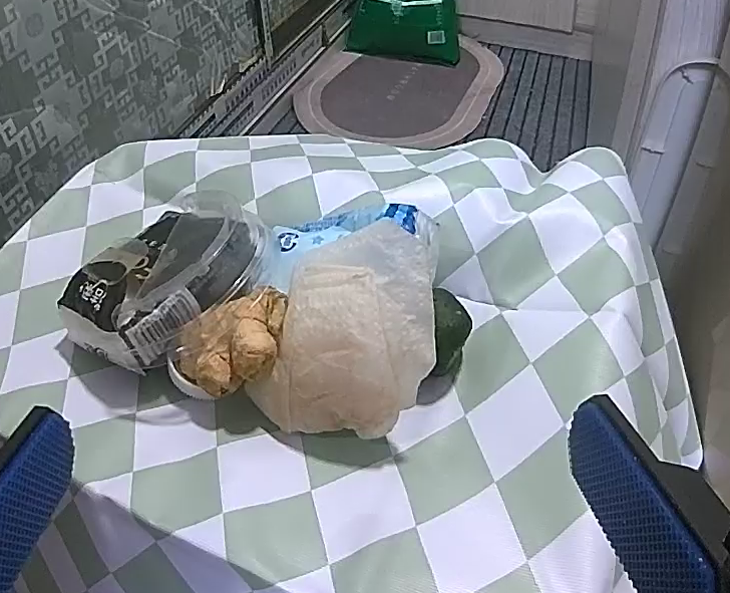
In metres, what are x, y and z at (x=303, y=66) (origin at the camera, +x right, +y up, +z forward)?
(-0.128, 0.485, 1.235)

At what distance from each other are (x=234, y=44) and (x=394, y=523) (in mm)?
978

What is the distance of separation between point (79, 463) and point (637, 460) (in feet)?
0.576

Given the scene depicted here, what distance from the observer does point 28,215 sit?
25.73 inches

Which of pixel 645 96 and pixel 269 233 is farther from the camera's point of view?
pixel 645 96

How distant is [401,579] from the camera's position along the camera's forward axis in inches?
6.57

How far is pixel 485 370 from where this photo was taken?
0.742 feet

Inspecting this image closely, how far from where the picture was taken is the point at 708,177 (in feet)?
1.424

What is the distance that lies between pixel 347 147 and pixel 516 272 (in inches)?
5.89

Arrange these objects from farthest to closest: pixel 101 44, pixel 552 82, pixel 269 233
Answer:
pixel 552 82
pixel 101 44
pixel 269 233

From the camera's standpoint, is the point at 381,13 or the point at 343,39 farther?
the point at 343,39

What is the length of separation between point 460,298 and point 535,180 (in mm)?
101

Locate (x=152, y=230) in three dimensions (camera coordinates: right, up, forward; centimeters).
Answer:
(-8.7, 2.6, 24.2)

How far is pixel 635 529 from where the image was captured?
8.7cm

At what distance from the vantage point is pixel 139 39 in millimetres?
750

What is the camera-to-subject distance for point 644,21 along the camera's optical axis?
460 mm

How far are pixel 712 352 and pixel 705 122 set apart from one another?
206mm

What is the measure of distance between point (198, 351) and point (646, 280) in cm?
19.2

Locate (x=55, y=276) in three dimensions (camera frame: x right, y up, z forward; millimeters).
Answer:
(-144, 7, 262)

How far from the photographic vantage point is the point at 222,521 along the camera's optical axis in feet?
0.584

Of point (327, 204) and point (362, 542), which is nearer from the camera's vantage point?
point (362, 542)

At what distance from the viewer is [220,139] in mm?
352

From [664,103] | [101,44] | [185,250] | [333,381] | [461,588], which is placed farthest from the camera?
[101,44]
